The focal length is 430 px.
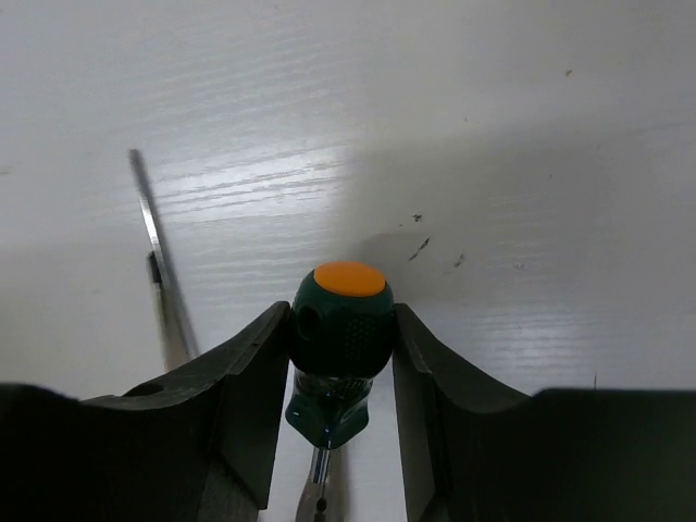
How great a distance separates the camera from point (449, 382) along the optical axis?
0.262ft

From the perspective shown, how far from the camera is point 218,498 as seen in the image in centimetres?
7.3

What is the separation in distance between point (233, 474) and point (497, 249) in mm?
110

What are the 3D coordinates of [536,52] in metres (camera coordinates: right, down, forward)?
(0.055, -0.063, 0.130)

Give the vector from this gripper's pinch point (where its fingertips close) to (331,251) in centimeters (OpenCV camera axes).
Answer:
(-0.4, -2.1, 0.9)

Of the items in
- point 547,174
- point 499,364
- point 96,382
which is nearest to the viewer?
point 547,174

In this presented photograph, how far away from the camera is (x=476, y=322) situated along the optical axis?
0.16 m

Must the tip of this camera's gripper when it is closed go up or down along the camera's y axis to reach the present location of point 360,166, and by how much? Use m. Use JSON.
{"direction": "up", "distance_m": 0.050}

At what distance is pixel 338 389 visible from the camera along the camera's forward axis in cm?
12.9

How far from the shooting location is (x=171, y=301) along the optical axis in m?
0.17

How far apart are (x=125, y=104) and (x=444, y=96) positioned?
11.3 cm

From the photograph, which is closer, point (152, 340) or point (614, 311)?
point (614, 311)

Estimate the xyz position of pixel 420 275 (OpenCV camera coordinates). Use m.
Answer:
(0.023, 0.006, 0.156)

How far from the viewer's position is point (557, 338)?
15.5cm

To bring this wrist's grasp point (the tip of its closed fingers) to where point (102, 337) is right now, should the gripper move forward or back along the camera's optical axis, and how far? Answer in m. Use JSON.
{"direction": "forward", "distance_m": 0.035}

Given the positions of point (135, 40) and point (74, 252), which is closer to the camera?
point (135, 40)

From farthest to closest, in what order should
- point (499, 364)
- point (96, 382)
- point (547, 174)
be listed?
point (96, 382) > point (499, 364) > point (547, 174)

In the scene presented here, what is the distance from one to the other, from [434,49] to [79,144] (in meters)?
0.13

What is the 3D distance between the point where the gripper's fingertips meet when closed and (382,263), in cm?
2.4

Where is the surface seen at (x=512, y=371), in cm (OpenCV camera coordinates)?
(5.9, 4.3, 16.1)

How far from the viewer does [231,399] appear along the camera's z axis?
0.07m

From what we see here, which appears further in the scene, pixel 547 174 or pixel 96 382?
pixel 96 382

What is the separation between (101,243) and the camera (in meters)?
0.17

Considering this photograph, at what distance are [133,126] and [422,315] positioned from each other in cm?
12.7

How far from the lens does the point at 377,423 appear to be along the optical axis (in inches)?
6.93

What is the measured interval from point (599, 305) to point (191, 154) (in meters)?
0.16

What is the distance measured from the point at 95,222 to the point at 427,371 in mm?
149
